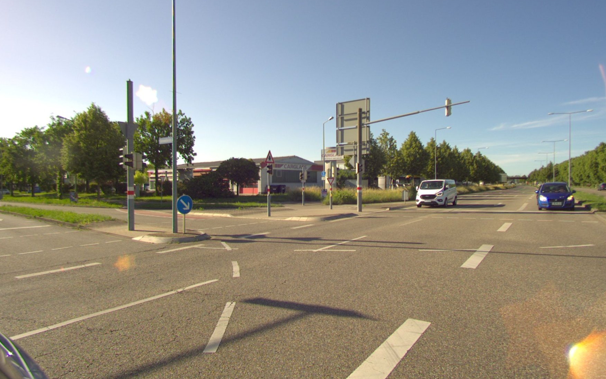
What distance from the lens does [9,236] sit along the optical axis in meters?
11.9

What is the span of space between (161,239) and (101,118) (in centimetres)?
2988

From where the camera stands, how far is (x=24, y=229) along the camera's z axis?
14099 millimetres

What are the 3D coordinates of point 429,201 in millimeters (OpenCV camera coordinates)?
(8677, 803, 23929)

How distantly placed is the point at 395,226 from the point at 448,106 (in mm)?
8186

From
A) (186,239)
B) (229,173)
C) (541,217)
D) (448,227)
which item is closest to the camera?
(186,239)

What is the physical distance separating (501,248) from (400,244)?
2.34m

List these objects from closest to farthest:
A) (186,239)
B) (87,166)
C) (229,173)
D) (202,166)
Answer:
(186,239) → (87,166) → (229,173) → (202,166)

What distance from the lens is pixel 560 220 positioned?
48.5ft

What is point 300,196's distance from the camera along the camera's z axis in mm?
36696

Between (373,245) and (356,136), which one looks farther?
(356,136)

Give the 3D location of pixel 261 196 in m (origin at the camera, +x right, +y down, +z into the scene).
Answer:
(-4.81, 0.84, 40.44)

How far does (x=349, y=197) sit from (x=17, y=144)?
48991mm

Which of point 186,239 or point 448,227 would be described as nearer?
point 186,239

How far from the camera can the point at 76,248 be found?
9.57m

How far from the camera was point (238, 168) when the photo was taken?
38.7 meters

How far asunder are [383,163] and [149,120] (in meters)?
29.1

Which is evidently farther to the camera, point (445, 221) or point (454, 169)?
point (454, 169)

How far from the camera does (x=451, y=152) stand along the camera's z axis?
76671mm

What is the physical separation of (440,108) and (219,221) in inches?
513

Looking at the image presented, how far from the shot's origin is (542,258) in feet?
23.9

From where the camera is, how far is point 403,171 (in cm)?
4834

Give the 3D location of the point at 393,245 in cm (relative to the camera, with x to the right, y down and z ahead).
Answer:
(239, 144, 927)
